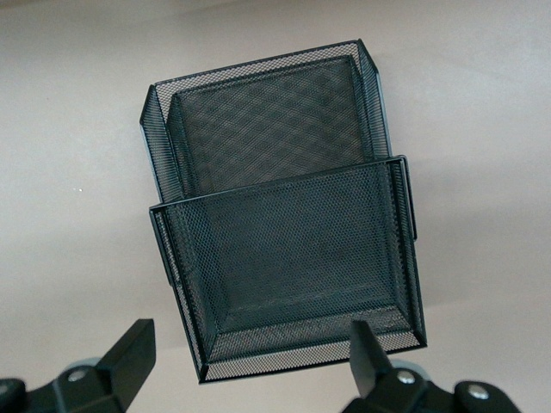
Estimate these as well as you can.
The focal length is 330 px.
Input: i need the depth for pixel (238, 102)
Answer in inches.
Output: approx. 17.7 in
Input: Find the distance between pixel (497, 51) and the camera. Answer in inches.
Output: approx. 16.9 in
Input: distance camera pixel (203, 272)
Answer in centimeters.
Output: approx. 43.5 cm
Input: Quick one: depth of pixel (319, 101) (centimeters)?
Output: approx. 44.6 cm
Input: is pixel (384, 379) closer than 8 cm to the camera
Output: no
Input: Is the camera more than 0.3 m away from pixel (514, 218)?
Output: yes
